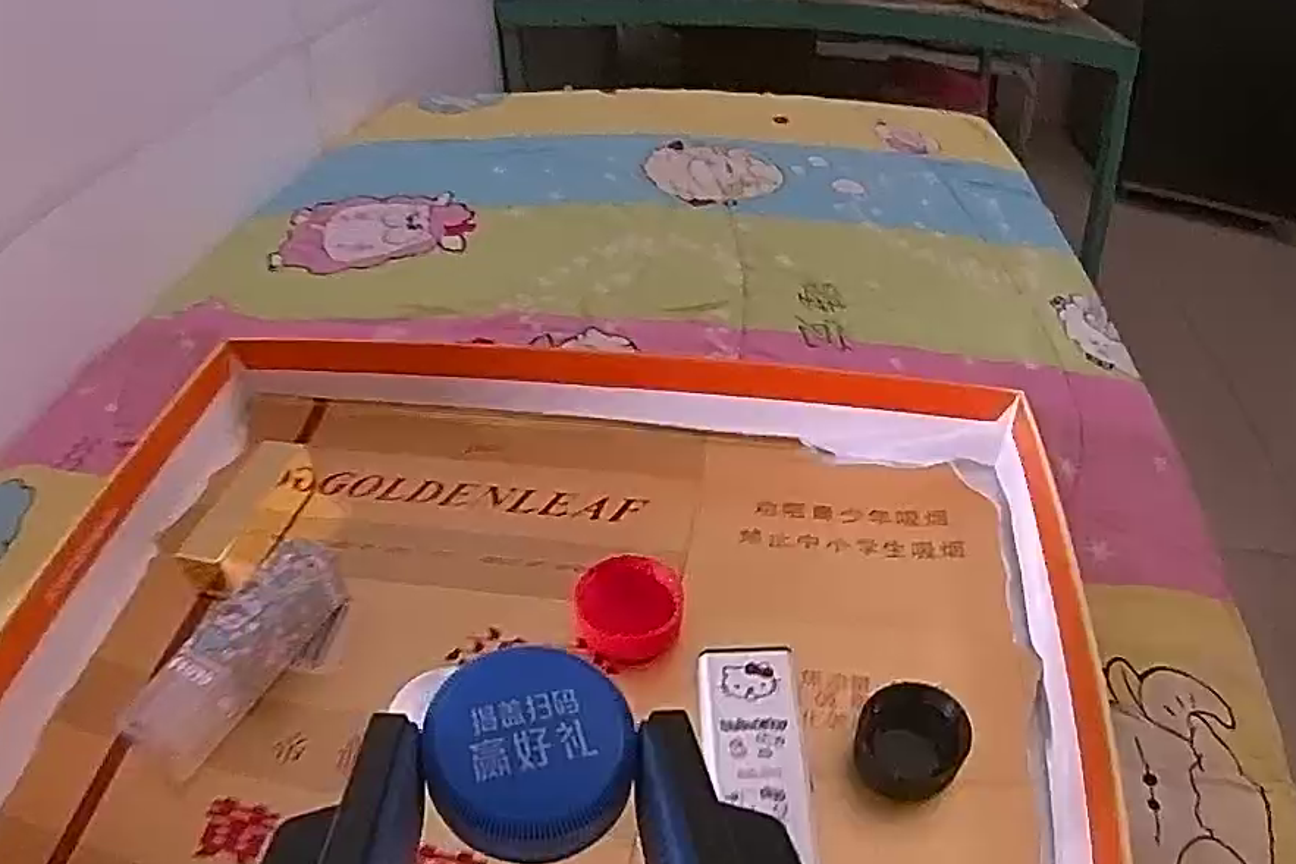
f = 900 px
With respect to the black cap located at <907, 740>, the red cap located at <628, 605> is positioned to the left in the frame.
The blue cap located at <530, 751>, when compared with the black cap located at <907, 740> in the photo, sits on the left.
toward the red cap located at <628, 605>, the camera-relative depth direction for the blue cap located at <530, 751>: farther
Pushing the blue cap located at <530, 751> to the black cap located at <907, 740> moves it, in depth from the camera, farther
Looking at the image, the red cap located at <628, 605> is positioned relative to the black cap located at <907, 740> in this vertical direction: up.
